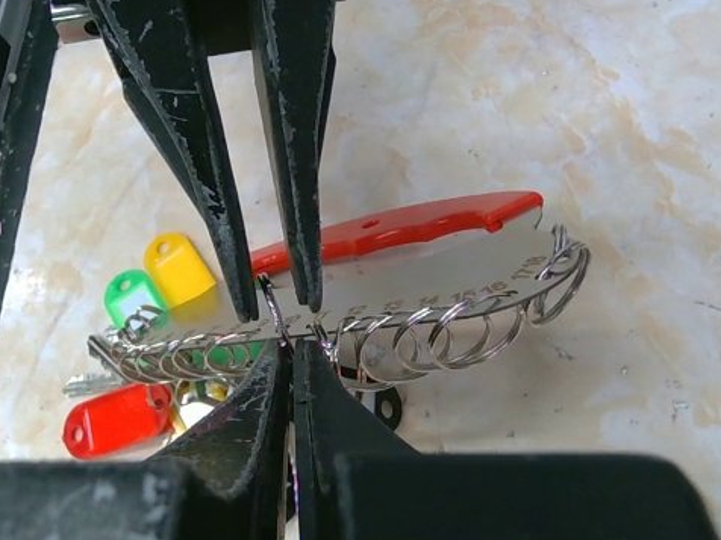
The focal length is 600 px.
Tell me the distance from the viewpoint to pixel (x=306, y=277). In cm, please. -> 13.8cm
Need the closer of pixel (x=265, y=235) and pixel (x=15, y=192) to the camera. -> pixel (x=265, y=235)
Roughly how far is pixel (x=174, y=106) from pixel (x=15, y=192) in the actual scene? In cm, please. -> 23.2cm
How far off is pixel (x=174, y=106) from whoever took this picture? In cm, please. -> 11.4cm
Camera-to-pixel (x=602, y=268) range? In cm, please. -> 22.1cm
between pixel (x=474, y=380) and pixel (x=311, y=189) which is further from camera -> pixel (x=474, y=380)
